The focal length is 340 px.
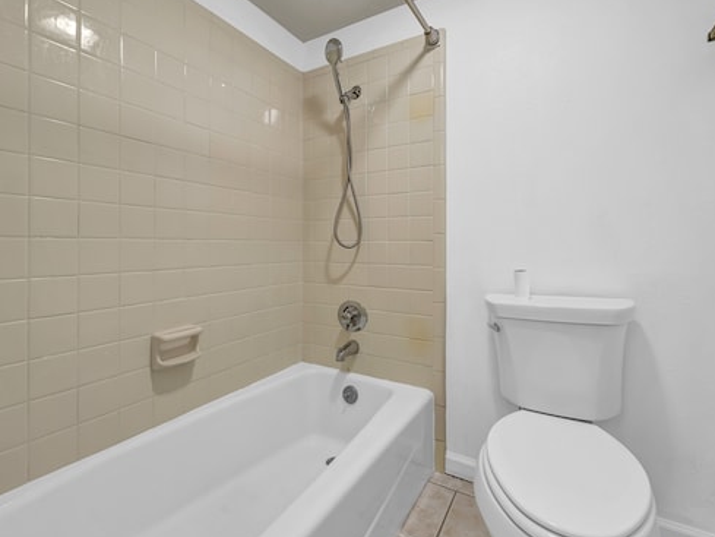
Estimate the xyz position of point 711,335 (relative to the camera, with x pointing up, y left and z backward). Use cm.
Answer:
(-20, -109, -108)

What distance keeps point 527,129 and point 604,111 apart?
24 cm

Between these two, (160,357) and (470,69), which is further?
(470,69)

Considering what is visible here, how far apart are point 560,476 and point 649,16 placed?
1417mm

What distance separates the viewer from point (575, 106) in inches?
48.0

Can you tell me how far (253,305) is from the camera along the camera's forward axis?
1.53 metres

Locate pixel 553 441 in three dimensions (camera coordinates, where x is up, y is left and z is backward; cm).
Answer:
(-48, -54, -98)

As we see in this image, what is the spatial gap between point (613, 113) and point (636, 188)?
268 millimetres

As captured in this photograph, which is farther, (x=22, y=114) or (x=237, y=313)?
(x=237, y=313)

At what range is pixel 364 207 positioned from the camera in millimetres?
1596

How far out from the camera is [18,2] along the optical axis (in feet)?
2.71

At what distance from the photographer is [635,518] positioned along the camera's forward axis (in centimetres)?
72

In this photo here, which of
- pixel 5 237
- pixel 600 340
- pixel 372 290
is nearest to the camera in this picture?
pixel 5 237

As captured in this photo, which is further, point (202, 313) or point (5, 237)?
point (202, 313)

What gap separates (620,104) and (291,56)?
1425 mm

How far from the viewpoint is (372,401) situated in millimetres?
1571

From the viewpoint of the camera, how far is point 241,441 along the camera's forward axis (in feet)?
4.52

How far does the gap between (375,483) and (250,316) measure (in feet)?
2.74

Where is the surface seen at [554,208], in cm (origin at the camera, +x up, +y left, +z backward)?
(22, -72, -126)

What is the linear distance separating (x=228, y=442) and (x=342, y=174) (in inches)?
49.2

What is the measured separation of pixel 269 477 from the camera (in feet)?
4.50

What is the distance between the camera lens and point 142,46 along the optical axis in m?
1.08

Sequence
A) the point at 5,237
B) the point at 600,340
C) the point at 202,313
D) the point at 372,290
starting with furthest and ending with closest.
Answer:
the point at 372,290 → the point at 202,313 → the point at 600,340 → the point at 5,237
